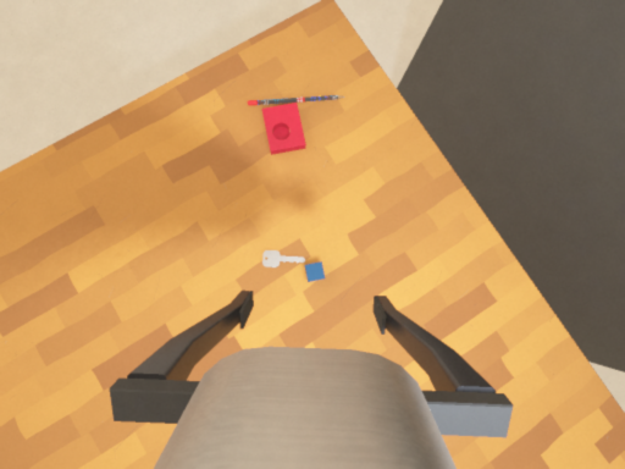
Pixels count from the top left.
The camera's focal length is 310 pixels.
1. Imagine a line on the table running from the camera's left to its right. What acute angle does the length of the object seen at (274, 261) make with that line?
3°.
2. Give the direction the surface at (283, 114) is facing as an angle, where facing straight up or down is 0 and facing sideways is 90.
0°.
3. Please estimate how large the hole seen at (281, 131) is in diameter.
2.5 cm.
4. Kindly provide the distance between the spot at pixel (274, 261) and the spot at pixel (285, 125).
19.0 cm.
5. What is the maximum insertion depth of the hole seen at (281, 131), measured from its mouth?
1.2 cm.
